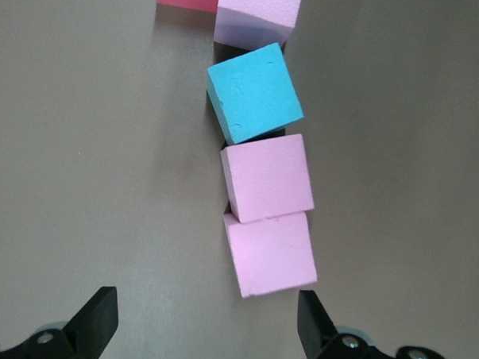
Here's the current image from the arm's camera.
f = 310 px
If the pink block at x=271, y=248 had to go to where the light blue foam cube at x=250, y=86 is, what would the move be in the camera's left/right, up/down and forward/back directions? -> Left: 1.7cm; up: 12.6cm; back: 0.8cm.
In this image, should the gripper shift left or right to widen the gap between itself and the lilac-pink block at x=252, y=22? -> Left.
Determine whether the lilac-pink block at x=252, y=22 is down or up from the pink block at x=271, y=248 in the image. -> Up.
